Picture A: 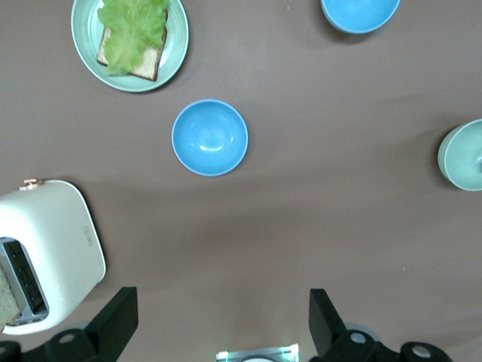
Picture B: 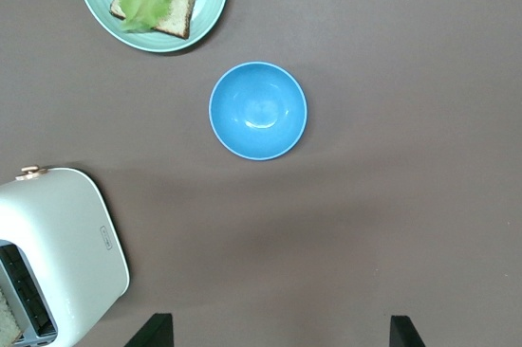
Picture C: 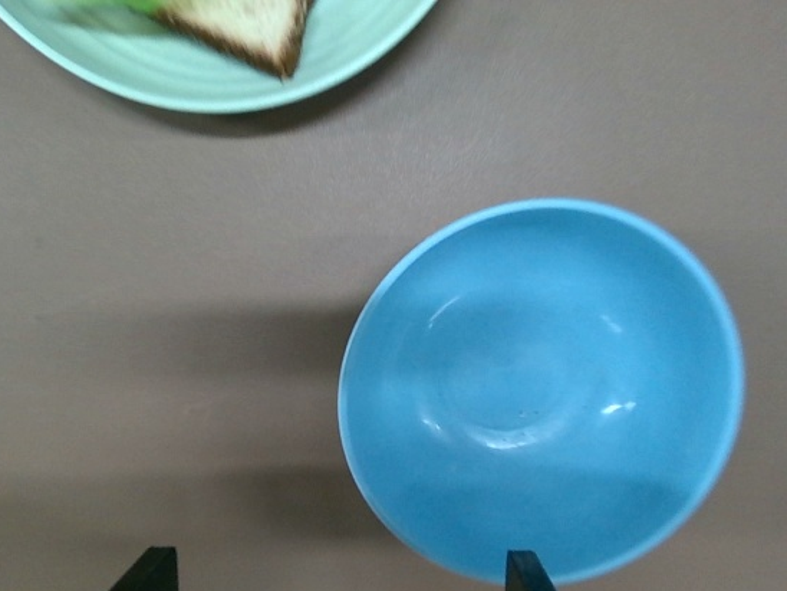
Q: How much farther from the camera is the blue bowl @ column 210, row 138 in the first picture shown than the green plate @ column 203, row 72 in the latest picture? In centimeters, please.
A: 35.8 cm
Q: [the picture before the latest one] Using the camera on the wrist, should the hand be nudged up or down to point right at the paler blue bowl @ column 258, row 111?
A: Up
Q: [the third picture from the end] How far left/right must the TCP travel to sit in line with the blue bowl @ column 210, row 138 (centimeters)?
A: 5.3 cm to the left
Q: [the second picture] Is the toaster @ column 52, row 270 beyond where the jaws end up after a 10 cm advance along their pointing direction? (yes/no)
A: Yes
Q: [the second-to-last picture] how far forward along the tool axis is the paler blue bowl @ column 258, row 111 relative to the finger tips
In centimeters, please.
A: 40.0 cm
